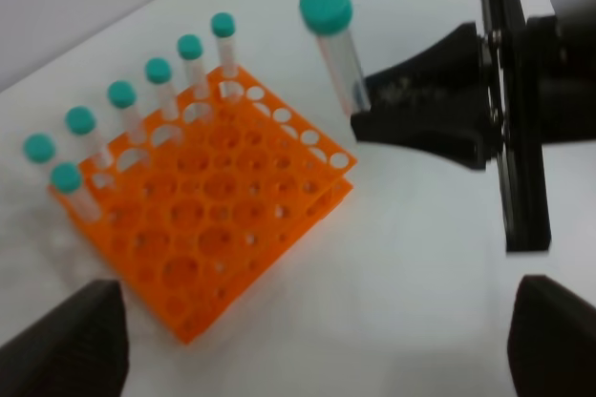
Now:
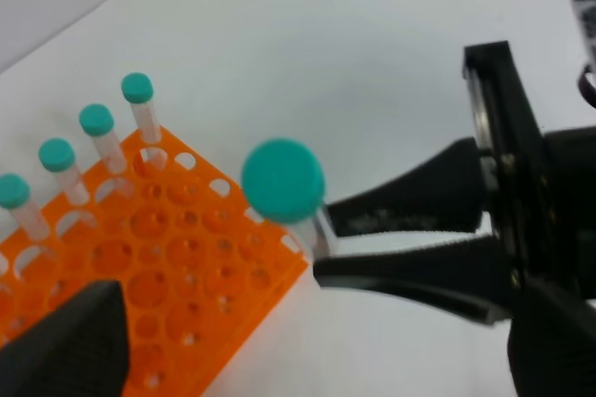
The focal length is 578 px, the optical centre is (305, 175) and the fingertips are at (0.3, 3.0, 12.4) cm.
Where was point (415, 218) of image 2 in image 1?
[429, 88]
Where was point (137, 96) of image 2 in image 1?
[222, 30]
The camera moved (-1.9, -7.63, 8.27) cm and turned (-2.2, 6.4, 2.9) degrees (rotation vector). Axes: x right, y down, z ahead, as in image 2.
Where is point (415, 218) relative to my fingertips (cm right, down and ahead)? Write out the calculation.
Match in image 1: (429, 88)
Lens distortion: small
Without the rotation = (429, 88) rotated by (2.2, -6.4, -2.9) degrees = (358, 62)
Parallax in y = 62 − 218 = -156 px
Pixels from centre = 62 − 175 = -113 px
Depth = (focal length × move down − pixels from centre × move ahead) / parallax = (578 × (-7.63) − (-113) × 8.27) / (-156) = (-4410.14 − (-934.51)) / (-156) = -3475.63 / (-156) = 22.3 cm
Right of the camera = (x − centre x) × depth / focal length = (415 − 305) × 22.3 / 578 = 4.2 cm
Down from the camera = (y − centre y) × depth / focal length = (218 − 175) × 22.3 / 578 = 1.7 cm
From the fingertips = (right, down, depth) − fingertips = (4.2, 1.7, 22.3) − (0.3, 3.0, 12.4) = (3.9, -1.3, 9.9) cm
If I closed now, would that point be between the fingertips? no
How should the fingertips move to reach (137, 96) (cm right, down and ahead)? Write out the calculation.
Match in image 1: (222, 30)
Lens distortion: small
Without the rotation = (222, 30) rotated by (2.2, -6.4, -2.9) degrees = (145, 9)
Parallax in y = 9 − 96 = -87 px
Pixels from centre = 9 − 175 = -166 px
Depth = (focal length × move down − pixels from centre × move ahead) / parallax = (578 × (-7.63) − (-166) × 8.27) / (-87) = (-4410.14 − (-1372.82)) / (-87) = -3037.32 / (-87) = 34.9 cm
Right of the camera = (x − centre x) × depth / focal length = (137 − 305) × 34.9 / 578 = -10.1 cm
Down from the camera = (y − centre y) × depth / focal length = (96 − 175) × 34.9 / 578 = -4.8 cm
From the fingertips = (right, down, depth) − fingertips = (-10.1, -4.8, 34.9) − (0.3, 3.0, 12.4) = (-10.4, -7.8, 22.5) cm
If I closed now, would that point be between the fingertips? no
